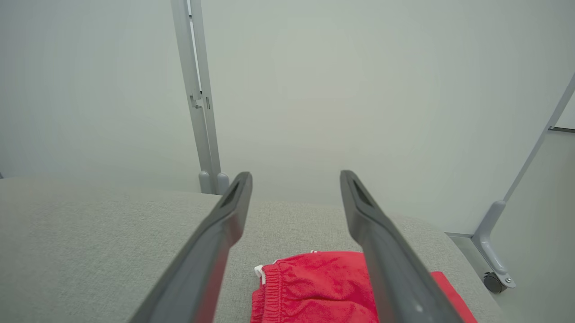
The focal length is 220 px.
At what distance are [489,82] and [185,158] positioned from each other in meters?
0.93

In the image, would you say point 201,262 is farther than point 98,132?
No

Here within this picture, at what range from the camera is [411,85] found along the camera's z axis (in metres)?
0.59

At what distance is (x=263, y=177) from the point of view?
772mm

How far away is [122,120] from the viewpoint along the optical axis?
0.72m

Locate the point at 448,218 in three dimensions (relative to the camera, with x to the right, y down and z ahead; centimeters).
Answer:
(58.1, 20.5, 77.7)

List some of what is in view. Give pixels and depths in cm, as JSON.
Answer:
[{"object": "garment", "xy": [315, 291], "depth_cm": 22.7}]

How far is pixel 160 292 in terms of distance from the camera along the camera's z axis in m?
0.06

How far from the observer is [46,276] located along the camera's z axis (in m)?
0.28

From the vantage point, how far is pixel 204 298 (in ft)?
0.20

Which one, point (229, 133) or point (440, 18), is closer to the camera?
point (440, 18)

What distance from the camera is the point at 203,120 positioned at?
2.286 ft

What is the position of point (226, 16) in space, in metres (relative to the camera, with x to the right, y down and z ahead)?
(-0.151, -0.370, 0.558)

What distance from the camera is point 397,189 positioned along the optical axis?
74.2 centimetres

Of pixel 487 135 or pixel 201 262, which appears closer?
pixel 201 262

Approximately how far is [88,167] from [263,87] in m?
0.75

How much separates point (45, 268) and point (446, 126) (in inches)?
35.61

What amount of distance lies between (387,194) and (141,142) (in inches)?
33.87
